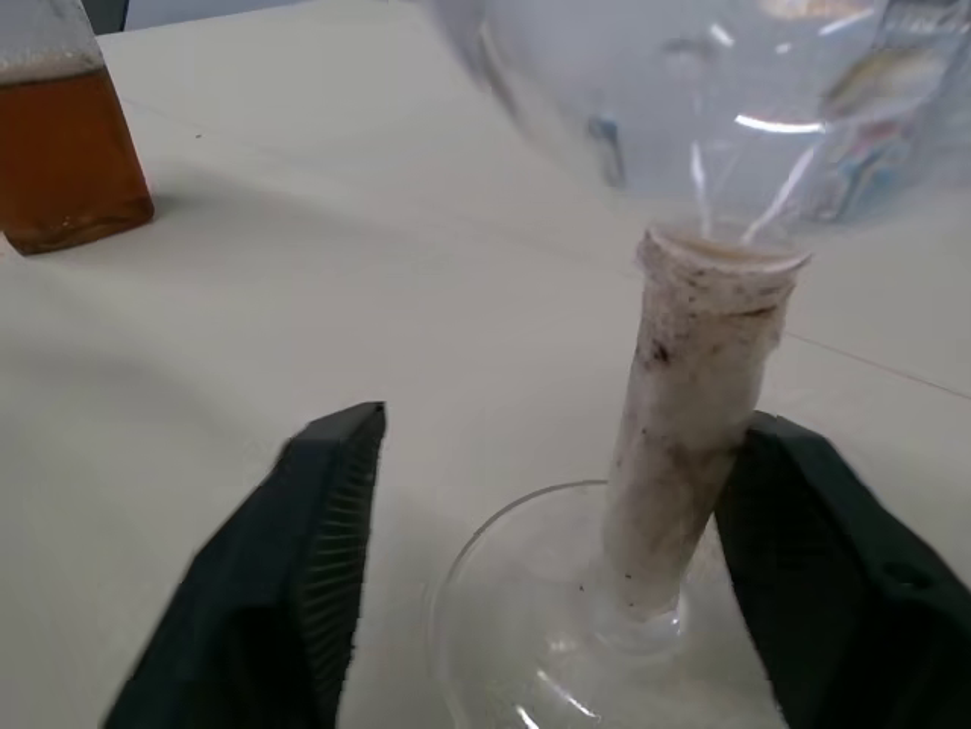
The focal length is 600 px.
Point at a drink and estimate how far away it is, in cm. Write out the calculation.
Location: (72, 181)
Endpoints: (54, 80), (81, 243)
Size in the image = sqrt((81 - 54)**2 + (243 - 80)**2) = 165 px
Physical size ~ 6.1 cm
Distance from the camera = focal length * physical size / size in the image = 600 * 6.1 / 165 = 22.2 cm
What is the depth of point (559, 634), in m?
0.106
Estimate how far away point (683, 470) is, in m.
0.079
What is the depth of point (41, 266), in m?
0.228
